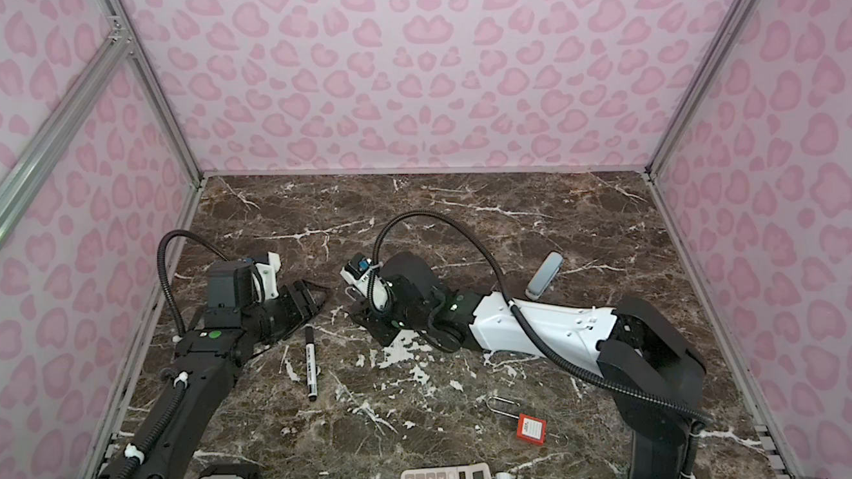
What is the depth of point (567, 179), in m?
1.207
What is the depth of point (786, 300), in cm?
87.1
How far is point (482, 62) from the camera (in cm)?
104.2
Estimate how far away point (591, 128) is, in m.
1.175
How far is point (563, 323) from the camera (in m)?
0.542
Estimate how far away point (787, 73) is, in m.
0.856
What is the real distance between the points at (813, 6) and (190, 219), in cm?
130.7
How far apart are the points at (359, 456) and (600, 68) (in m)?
0.915
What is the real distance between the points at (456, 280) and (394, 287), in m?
0.371
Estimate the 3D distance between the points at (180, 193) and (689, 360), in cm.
114.0
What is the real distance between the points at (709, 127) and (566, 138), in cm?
30.1
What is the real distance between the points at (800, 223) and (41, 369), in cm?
128.3
